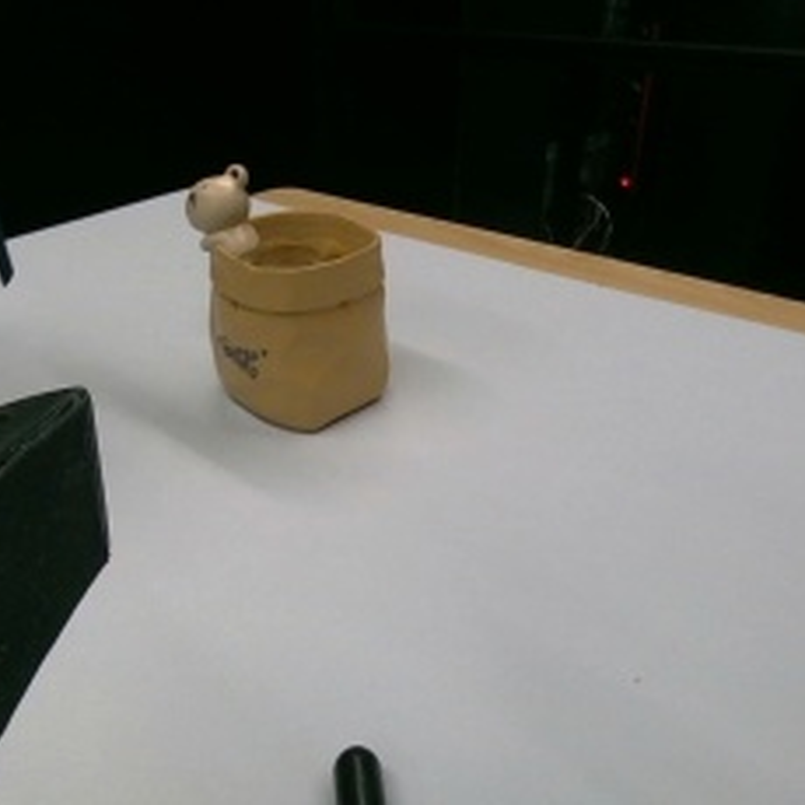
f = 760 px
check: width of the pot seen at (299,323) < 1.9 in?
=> No
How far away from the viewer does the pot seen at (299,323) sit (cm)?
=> Roughly 31 cm
